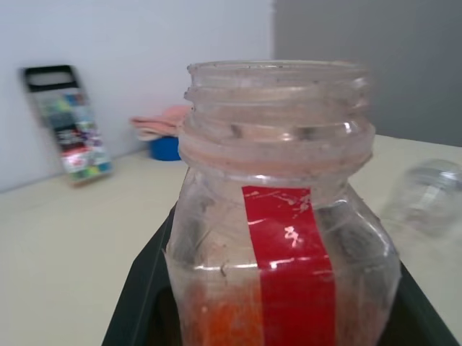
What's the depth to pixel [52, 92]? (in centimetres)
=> around 47.7 cm
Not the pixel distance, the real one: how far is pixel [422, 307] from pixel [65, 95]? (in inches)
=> around 22.1 in
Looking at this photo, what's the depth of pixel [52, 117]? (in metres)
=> around 0.462 m
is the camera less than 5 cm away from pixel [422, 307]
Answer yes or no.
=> no
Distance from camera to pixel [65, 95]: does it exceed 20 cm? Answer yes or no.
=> yes
